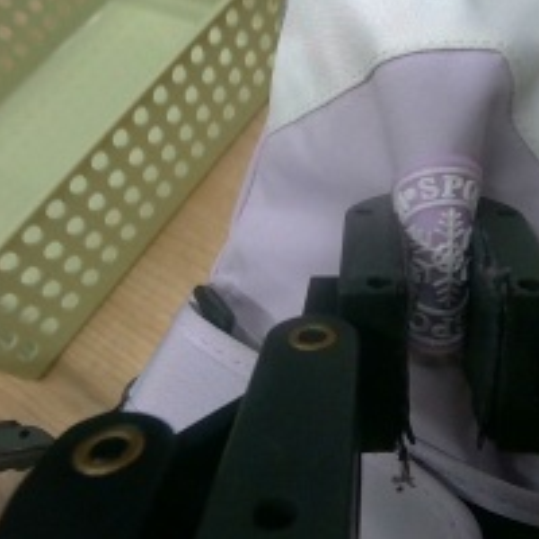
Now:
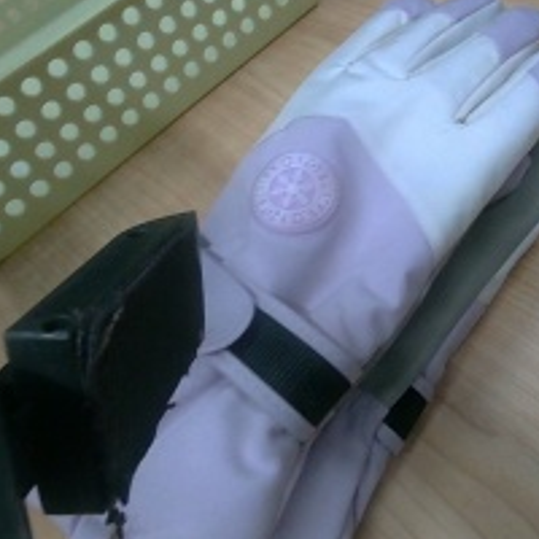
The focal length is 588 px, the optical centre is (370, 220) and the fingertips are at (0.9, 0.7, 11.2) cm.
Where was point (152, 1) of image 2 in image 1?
[177, 78]
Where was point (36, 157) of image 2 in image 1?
[86, 249]
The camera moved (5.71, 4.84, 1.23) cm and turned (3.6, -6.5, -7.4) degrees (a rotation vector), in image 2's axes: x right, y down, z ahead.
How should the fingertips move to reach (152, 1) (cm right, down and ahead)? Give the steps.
Same point in image 1: (177, 78)
Lens distortion: small
Without the rotation = (177, 78) rotated by (-3.6, 6.5, 7.4) degrees = (267, 102)
Shift in x = 267 - 152 = 115 px
Pixels from centre = 267 - 370 = -103 px
Depth = (focal length * move right - pixels from centre * move ahead) / shift = (588 * 5.71 - (-103) * 1.23) / 115 = (3357.48 - (-126.69)) / 115 = 3484.17 / 115 = 30.3 cm
Right of the camera ≈ -11.4 cm
Down from the camera ≈ -11.4 cm
From the fingertips = (right, down, depth) - fingertips = (-11.4, -11.4, 30.3) - (0.9, 0.7, 11.2) = (-12.3, -12.1, 19.1) cm
Would closing now pinch that exact spot? no
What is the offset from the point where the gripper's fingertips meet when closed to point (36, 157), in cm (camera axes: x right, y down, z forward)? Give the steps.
Same point in image 1: (86, 249)
Lens distortion: small
Without the rotation = (86, 249) rotated by (-3.6, 6.5, 7.4) degrees = (160, 253)
Shift in x = 160 - 36 = 124 px
Pixels from centre = 160 - 370 = -210 px
Depth = (focal length * move right - pixels from centre * move ahead) / shift = (588 * 5.71 - (-210) * 1.23) / 124 = (3357.48 - (-258.3)) / 124 = 3615.78 / 124 = 29.2 cm
Right of the camera ≈ -16.8 cm
Down from the camera ≈ -3.1 cm
From the fingertips = (right, down, depth) - fingertips = (-16.8, -3.1, 29.2) - (0.9, 0.7, 11.2) = (-17.7, -3.8, 18.0) cm
Would closing now pinch that exact spot? no
